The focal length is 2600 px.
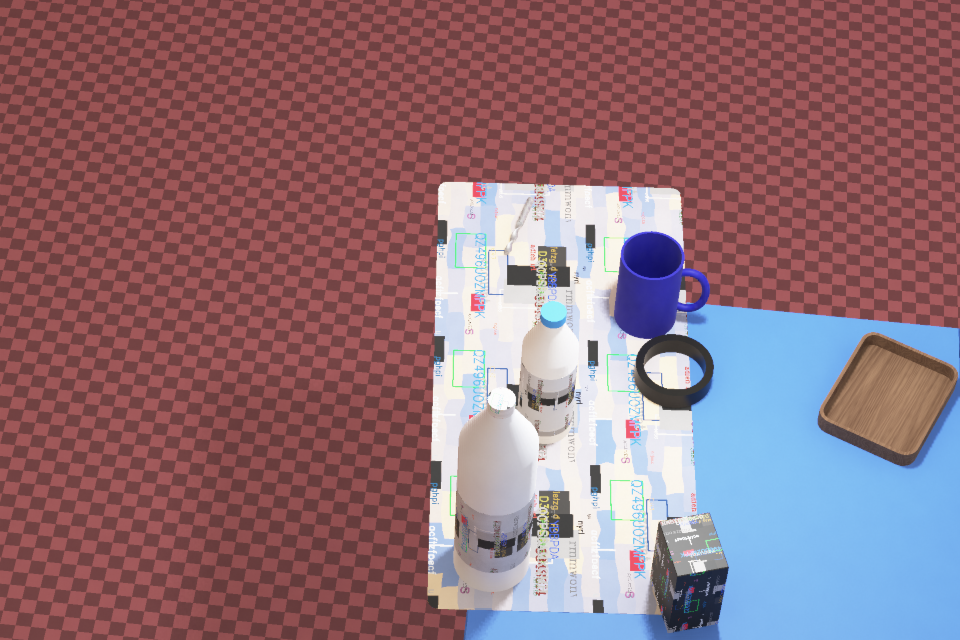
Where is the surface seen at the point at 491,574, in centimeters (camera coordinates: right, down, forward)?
(1.3, 28.9, 295.3)

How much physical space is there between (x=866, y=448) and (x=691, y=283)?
4.621 ft

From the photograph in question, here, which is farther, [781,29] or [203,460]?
[781,29]

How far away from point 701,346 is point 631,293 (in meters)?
0.111

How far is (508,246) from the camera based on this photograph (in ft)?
10.819

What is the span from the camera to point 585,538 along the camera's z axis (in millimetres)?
3032

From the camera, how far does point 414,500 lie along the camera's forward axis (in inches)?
165.52

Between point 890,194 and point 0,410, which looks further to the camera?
point 890,194

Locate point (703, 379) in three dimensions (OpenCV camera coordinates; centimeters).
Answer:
(27.1, 7.2, 315.3)

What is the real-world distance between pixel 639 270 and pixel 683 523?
437 millimetres

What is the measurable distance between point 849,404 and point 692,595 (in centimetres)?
39.5

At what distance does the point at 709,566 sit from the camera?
287.1 cm

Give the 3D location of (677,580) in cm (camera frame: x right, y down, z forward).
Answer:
(21.8, 28.8, 286.7)

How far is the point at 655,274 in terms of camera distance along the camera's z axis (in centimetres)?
323.6

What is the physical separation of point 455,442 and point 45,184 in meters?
1.710

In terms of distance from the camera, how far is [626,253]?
10.444 feet

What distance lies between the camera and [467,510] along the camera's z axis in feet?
9.435

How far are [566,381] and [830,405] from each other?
1.159 ft

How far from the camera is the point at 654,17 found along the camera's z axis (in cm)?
491.4

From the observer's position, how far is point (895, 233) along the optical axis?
15.075ft
